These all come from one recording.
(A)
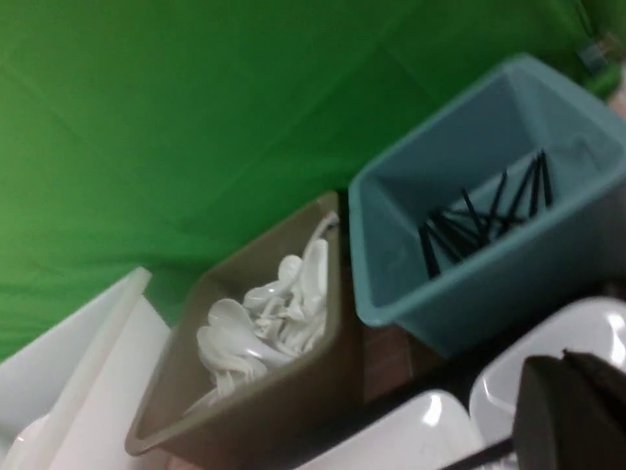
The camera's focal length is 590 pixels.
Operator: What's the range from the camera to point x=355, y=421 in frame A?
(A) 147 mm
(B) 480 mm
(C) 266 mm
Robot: (B)
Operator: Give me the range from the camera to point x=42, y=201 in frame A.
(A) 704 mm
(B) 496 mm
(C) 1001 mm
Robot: (A)
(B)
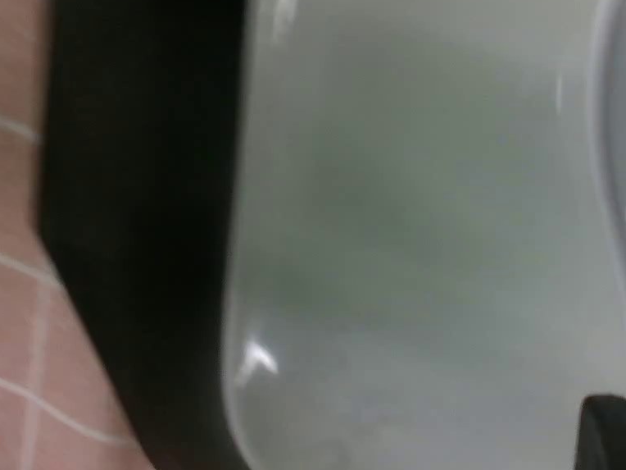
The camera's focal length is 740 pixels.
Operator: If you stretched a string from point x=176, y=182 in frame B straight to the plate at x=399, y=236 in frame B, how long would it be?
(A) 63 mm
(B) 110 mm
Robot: (A)
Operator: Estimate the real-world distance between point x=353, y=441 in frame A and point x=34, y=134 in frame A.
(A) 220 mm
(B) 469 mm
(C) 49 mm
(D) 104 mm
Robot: (B)
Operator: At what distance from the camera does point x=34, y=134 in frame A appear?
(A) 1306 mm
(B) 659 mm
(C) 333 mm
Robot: (B)
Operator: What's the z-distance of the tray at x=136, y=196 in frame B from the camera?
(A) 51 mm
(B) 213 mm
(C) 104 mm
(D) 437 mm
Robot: (B)
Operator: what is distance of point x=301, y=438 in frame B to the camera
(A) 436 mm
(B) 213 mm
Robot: (B)
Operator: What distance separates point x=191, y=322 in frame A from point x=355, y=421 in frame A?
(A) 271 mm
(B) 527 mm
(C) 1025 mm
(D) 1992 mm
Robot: (A)
